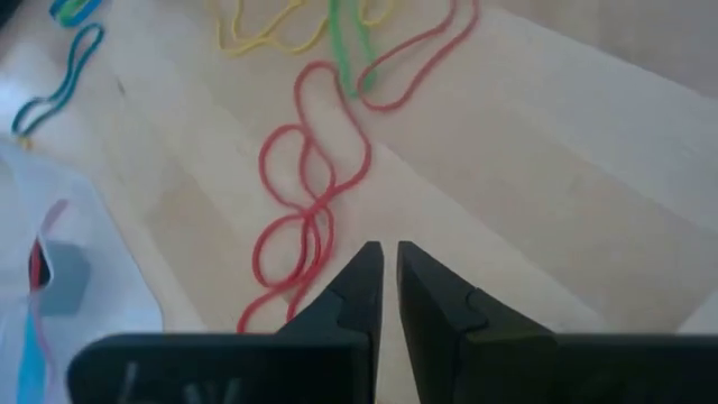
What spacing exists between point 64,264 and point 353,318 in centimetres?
26.5

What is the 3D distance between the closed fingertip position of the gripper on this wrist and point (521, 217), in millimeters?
76

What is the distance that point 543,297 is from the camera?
0.143 m

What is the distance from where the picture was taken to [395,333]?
16.2cm

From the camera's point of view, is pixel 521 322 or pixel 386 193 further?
pixel 386 193

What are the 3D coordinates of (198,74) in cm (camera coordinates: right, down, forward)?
(-12.0, -9.5, 27.2)

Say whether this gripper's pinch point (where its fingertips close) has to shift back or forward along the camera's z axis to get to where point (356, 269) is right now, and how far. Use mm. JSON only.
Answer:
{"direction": "back", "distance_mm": 26}

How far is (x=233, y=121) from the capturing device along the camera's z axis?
0.242 meters

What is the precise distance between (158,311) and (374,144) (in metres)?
0.163

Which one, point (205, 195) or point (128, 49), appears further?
point (128, 49)

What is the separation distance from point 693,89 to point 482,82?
3.21 inches

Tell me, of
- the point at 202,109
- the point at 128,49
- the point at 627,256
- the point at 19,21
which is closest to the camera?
the point at 627,256

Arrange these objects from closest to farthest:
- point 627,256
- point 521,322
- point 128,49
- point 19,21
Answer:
point 521,322, point 627,256, point 128,49, point 19,21

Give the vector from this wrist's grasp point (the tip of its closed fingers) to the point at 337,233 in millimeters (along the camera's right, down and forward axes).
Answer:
(-21, -2, 78)

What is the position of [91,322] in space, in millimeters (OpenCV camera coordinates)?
(-176, 80, 238)

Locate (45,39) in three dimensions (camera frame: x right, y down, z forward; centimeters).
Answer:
(-33.9, -17.6, 39.3)

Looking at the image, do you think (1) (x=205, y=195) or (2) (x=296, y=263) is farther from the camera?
(1) (x=205, y=195)

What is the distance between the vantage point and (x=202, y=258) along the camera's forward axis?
21.9cm

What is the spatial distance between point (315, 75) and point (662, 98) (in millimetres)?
172

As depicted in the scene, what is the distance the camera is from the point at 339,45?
0.225 m

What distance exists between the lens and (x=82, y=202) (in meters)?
0.282

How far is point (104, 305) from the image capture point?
0.238 m

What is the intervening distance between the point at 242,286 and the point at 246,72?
0.146 m

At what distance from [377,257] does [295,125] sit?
0.483ft

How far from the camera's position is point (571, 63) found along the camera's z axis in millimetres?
166

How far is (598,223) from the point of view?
14.3 cm

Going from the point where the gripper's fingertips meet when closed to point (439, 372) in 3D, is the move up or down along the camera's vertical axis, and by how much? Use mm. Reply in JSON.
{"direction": "down", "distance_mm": 17}
